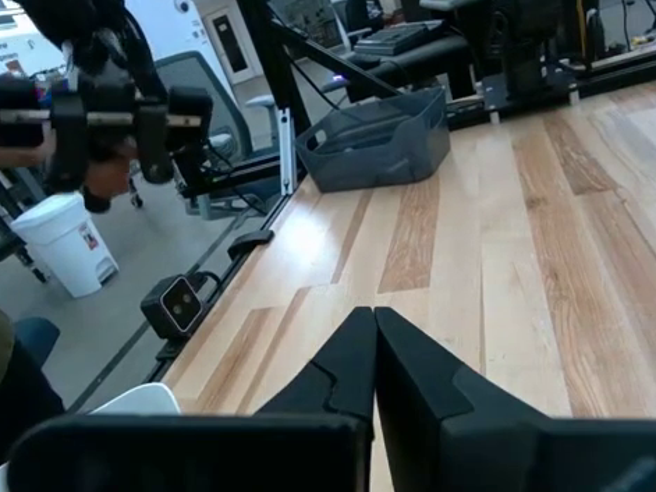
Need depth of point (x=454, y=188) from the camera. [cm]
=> Roughly 53.3 cm.
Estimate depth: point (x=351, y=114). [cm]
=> Roughly 71.1 cm.
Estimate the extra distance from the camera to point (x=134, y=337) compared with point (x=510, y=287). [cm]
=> Roughly 184.1 cm.
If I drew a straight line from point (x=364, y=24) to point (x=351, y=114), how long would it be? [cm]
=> Roughly 464.7 cm.
